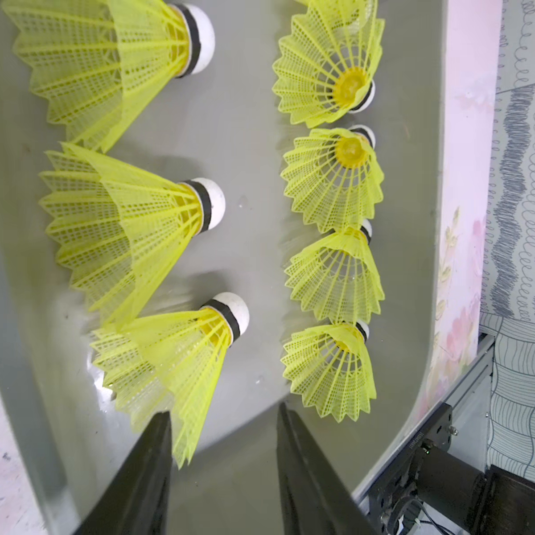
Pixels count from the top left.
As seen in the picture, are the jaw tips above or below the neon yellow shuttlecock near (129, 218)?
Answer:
below
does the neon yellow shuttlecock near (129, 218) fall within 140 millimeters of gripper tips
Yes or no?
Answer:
yes
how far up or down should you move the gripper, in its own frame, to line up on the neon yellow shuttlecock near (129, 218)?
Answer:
up by 56 millimeters
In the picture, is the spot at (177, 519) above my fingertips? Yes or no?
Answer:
no
